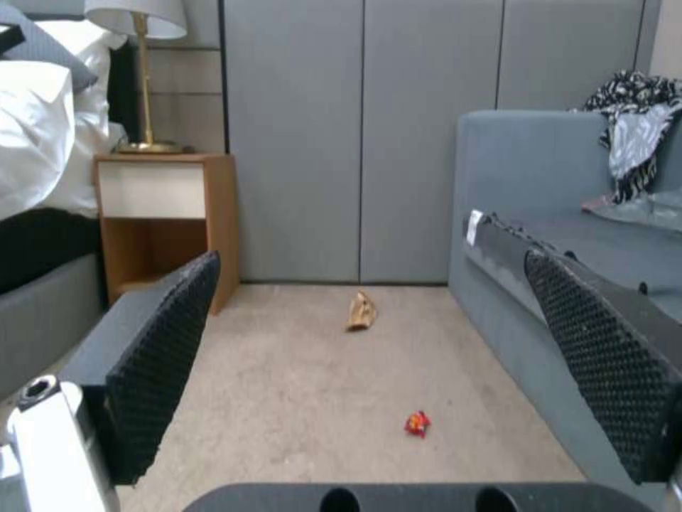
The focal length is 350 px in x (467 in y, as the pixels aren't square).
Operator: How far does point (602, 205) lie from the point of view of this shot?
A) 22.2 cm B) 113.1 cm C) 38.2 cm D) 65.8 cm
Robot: B
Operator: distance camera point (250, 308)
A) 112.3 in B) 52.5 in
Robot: B
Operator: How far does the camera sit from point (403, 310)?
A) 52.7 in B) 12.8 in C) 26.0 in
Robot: A
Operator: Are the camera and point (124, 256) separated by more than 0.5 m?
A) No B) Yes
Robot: B
